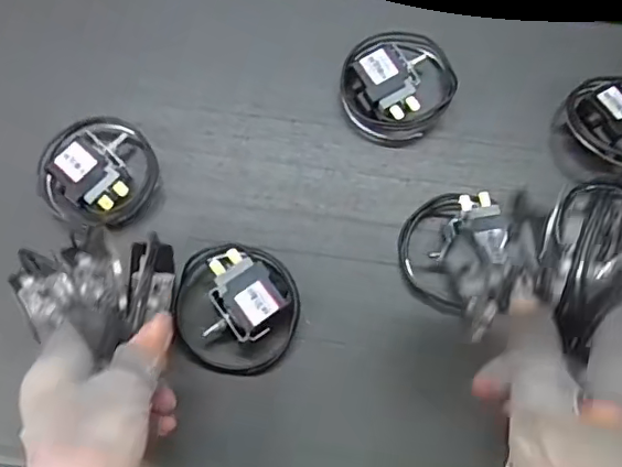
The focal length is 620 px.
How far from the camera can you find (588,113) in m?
0.453

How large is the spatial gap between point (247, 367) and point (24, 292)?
145 mm

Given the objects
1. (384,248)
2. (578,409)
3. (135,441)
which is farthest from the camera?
(384,248)

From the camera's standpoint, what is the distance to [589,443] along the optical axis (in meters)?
0.261

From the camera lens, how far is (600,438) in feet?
0.857

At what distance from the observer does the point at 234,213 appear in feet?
1.496

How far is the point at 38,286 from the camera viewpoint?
35.7cm

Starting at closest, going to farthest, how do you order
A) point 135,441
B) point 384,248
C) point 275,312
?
1. point 135,441
2. point 275,312
3. point 384,248

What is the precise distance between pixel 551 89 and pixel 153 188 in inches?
12.48

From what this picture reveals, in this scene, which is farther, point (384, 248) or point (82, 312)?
point (384, 248)

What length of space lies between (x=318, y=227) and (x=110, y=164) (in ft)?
0.506

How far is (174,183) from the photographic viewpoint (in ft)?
1.504

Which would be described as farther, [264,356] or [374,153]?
[374,153]

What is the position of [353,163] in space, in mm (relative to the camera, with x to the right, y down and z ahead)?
(32, -53, 468)

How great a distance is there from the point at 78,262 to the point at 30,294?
0.031 m

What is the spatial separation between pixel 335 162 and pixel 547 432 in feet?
0.845

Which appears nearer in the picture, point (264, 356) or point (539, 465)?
point (539, 465)

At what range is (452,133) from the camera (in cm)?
47.9

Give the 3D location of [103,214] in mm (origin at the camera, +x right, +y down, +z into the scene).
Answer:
(-146, -14, 435)

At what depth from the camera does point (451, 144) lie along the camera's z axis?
1.561 feet

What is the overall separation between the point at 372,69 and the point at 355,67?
12mm

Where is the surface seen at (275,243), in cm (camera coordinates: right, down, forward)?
(-2.6, 0.8, 44.9)

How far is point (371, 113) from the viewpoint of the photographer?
18.43 inches
